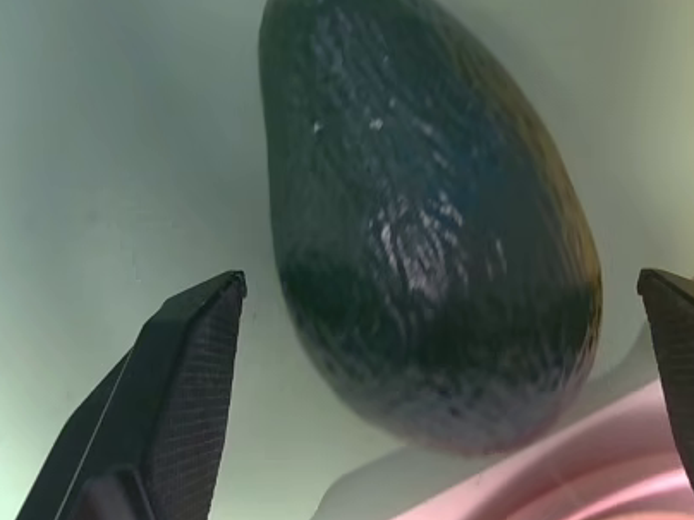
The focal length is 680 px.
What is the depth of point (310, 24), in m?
0.12
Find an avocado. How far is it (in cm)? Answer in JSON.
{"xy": [430, 203], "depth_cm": 10.8}
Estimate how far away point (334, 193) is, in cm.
11.3
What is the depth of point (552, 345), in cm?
11.5
